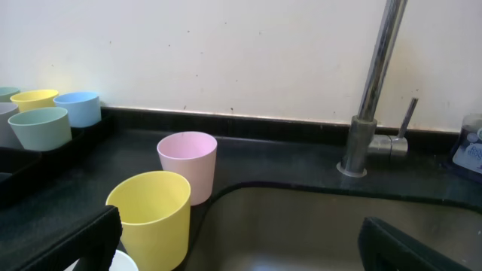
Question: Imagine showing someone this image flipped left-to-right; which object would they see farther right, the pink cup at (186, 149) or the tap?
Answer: The pink cup

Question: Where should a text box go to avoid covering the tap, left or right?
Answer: Left

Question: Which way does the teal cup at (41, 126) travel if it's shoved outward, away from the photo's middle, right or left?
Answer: Left

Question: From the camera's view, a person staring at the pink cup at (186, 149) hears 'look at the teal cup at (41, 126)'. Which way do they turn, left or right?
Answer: Left

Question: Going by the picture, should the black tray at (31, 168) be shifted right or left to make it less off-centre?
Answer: Right

